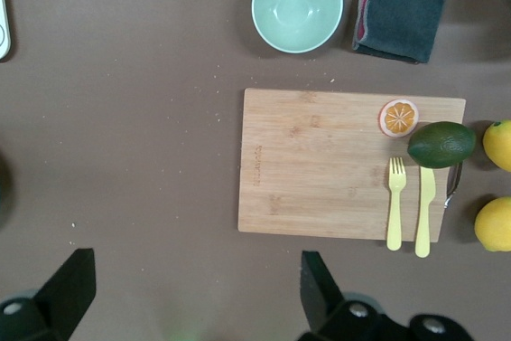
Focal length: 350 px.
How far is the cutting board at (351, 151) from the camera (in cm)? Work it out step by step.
Physical size ≈ 23.5 cm
Endpoints: (347, 237), (355, 93)
Apparent size = √((355 - 347)² + (237 - 93)²) = 144 px
Depth = focal length × physical size / apparent size = 350 × 23.5 / 144 = 57.1 cm
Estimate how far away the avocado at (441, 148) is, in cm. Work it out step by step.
Physical size ≈ 6.4 cm
Endpoints: (441, 121), (441, 167)
Apparent size = 167 - 121 = 46 px
Depth = focal length × physical size / apparent size = 350 × 6.4 / 46 = 48.7 cm
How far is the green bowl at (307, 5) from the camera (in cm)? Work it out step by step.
Physical size ≈ 11.8 cm
Endpoints: (252, 5), (342, 5)
Apparent size = 342 - 252 = 90 px
Depth = focal length × physical size / apparent size = 350 × 11.8 / 90 = 45.9 cm
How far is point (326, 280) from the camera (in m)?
0.122
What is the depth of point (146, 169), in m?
0.582
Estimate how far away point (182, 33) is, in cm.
52.8
